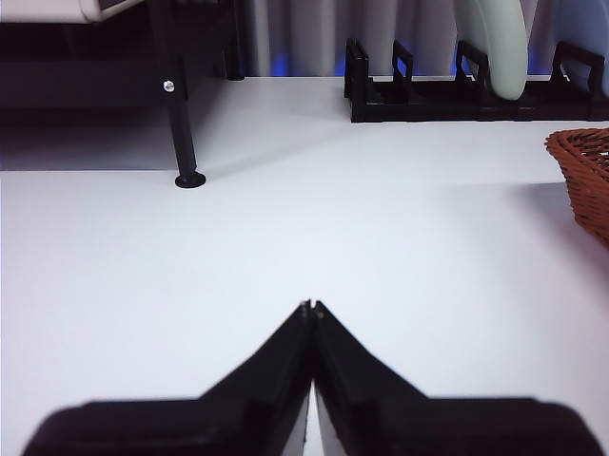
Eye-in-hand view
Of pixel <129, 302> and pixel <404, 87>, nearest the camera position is pixel <129, 302>.
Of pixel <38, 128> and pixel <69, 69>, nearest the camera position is pixel <69, 69>.
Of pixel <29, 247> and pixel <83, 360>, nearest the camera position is pixel <83, 360>.
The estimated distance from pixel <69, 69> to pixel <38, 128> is 9.4 inches.
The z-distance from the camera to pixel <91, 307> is 11.1 inches.
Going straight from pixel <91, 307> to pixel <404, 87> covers 18.3 inches.
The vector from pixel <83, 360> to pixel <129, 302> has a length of 1.9 inches.
